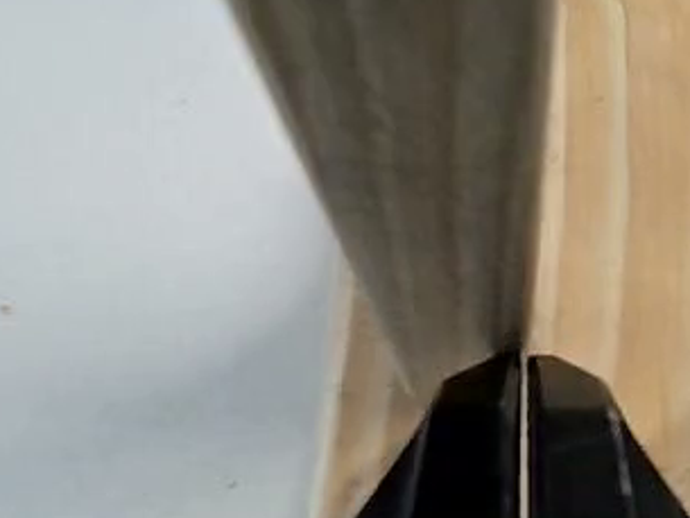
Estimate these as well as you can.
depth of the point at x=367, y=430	13 cm
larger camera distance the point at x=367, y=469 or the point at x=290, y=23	The point at x=367, y=469
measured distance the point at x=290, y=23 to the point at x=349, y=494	9 cm
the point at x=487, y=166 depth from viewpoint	6 cm
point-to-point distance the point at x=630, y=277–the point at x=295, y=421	7 cm
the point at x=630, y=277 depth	13 cm
